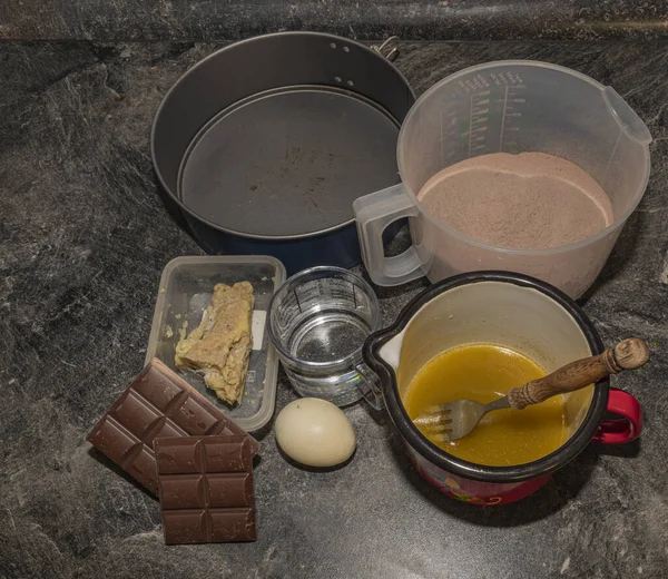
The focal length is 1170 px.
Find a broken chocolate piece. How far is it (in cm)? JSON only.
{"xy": [156, 421], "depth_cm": 79.4}
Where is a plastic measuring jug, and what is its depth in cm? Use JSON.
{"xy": [511, 129], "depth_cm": 85.8}
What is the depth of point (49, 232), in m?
0.907
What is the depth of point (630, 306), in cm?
83.5
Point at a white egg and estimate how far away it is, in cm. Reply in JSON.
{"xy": [315, 432], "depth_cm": 77.3}
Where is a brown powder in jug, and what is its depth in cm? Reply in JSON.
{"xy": [518, 199], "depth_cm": 83.1}
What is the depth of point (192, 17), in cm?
97.9
